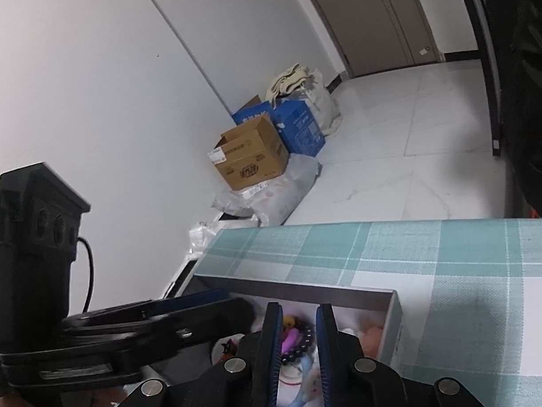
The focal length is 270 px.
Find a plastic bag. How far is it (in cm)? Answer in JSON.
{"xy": [272, 200], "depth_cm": 104.0}
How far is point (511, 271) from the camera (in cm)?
16.0
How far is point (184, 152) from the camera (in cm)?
105.6
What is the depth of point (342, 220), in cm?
95.3
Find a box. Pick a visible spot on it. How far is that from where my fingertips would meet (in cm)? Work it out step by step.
Where the fingertips would meet: pixel (300, 316), depth ≈ 12.9 cm
Box: pixel (250, 153), depth ≈ 104.5 cm
Ahead = object depth - fingertip depth = 104.5 - 12.9 = 91.6 cm
Right of the fingertips ≈ -19.2 cm
Down from the fingertips ≈ -38.2 cm
Straight-line distance = sqrt(ahead^2 + right^2 + down^2) = sqrt(91.6^2 + (-19.2)^2 + (-38.2)^2) = 101.1 cm
